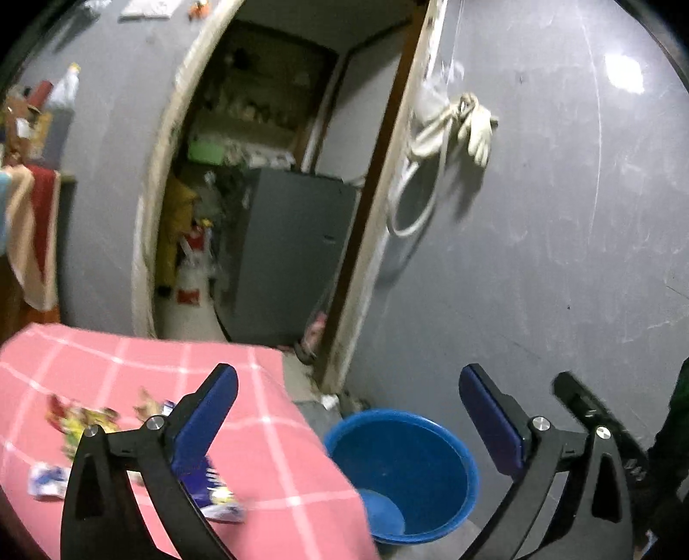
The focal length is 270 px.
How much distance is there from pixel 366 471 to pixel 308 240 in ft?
3.120

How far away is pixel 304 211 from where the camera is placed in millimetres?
1124

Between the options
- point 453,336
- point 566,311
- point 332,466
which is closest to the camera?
point 332,466

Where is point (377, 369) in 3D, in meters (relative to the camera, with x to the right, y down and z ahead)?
(0.131, 0.355, 1.011)

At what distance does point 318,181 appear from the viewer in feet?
3.641

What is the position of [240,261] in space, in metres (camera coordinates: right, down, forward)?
(-0.435, -0.081, 1.049)

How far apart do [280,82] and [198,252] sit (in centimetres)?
140.8

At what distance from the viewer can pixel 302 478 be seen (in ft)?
0.662

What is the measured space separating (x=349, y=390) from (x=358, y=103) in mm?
1609

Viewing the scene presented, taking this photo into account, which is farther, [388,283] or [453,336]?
[388,283]

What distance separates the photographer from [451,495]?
34.3cm

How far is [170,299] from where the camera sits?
1405mm

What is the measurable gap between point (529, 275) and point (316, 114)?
1.840 metres

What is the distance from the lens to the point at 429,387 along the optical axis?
2.591 feet

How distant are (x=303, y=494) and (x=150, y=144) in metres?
0.735

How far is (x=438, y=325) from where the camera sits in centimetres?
79.9

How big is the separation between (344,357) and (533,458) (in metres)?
1.011

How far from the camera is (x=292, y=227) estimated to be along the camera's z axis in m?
1.114

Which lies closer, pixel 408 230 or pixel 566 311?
pixel 566 311

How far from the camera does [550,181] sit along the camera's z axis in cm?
50.7

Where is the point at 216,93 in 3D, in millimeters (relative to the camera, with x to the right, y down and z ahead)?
(-903, -1332, 1364)

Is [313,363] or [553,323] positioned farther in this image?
[313,363]

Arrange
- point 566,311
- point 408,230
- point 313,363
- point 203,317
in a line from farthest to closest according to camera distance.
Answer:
point 203,317 → point 313,363 → point 408,230 → point 566,311
